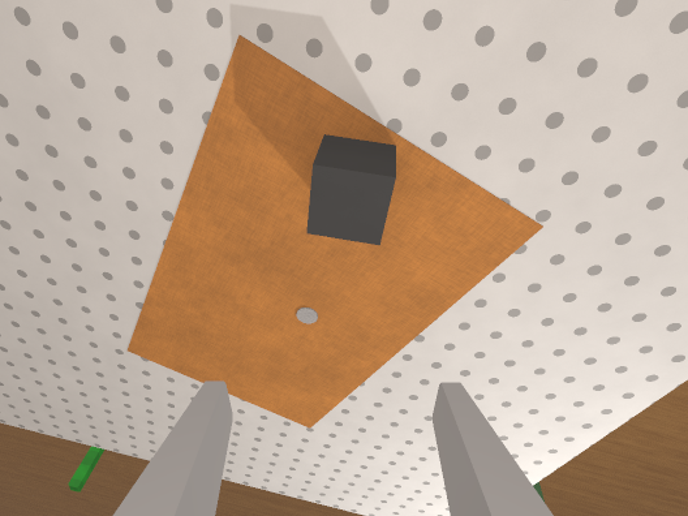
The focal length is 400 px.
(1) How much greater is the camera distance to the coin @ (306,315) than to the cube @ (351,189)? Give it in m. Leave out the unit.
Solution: 0.145
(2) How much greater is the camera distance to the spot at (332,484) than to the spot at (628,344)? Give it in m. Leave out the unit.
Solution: 0.248
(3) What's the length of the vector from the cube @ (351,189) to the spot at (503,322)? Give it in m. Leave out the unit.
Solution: 0.219
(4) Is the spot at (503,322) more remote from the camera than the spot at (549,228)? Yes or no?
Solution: yes
